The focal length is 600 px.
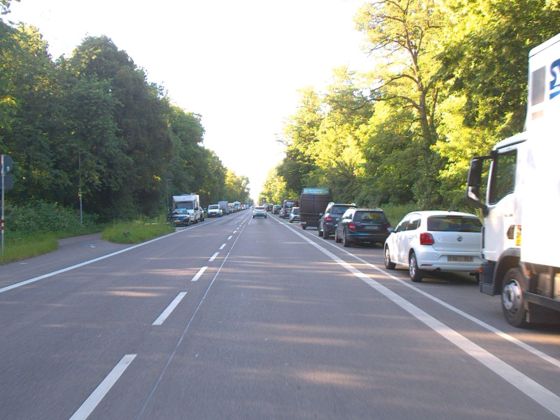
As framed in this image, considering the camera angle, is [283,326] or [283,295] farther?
[283,295]

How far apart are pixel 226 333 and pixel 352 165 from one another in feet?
205

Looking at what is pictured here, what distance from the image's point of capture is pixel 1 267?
16.9 meters

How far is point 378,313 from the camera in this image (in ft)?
28.5

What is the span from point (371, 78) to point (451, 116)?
6222 millimetres

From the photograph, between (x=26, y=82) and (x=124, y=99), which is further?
(x=124, y=99)

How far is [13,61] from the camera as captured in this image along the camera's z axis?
36020 millimetres

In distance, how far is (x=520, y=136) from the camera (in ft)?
27.2

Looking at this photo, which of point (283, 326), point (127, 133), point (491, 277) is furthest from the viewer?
point (127, 133)

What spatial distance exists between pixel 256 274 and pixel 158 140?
1514 inches

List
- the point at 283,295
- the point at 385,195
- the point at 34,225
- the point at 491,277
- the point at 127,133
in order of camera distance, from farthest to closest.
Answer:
the point at 385,195, the point at 127,133, the point at 34,225, the point at 283,295, the point at 491,277

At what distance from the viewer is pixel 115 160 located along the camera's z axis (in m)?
44.3

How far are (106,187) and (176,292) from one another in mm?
41698

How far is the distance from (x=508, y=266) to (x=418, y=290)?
280cm

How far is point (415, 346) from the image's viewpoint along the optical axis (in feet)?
21.8

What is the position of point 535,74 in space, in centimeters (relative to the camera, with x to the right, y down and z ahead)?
(315, -160, 741)

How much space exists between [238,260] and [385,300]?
23.7 feet

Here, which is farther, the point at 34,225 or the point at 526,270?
the point at 34,225

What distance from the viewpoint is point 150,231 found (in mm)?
29274

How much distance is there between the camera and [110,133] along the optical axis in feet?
140

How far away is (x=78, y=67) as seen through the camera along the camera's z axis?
37887 millimetres

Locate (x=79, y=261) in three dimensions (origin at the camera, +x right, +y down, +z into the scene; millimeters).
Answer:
(-6021, 1487, 17818)

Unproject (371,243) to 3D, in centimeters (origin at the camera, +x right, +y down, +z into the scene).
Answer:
(383, 135, 2522)
